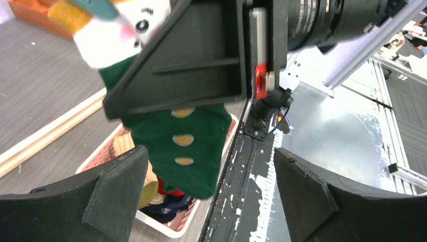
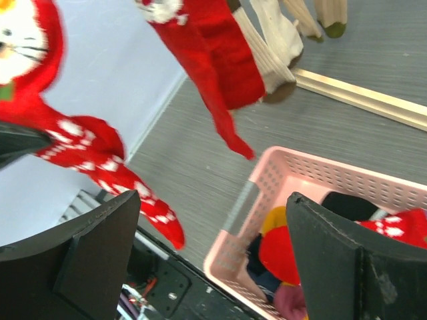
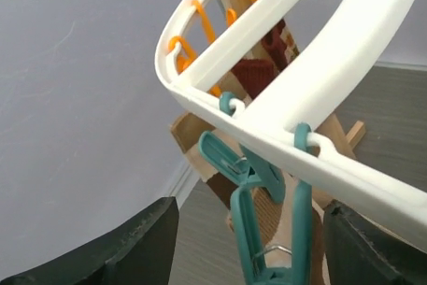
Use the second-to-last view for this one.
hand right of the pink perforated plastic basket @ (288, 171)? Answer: no
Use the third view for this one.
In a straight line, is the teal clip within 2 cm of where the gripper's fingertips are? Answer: no
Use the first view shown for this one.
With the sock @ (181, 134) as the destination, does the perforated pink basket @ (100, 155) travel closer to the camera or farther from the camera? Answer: closer
